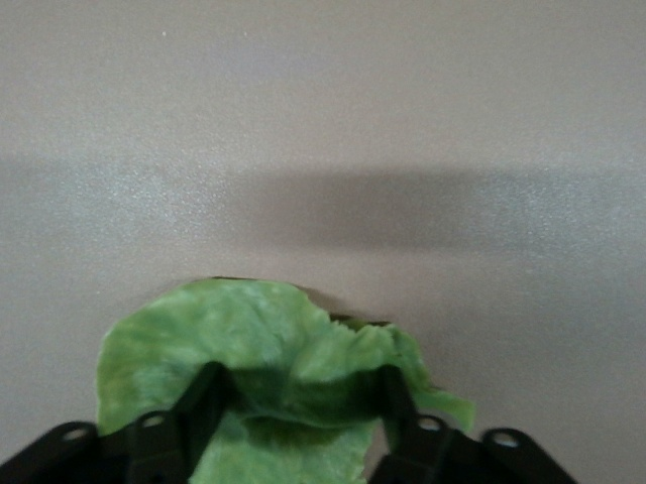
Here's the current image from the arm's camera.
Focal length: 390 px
- To center the gripper on the lettuce near (242, 339), go left or right? Return JSON.
- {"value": "left"}
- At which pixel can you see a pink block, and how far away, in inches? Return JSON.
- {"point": null, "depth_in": null}
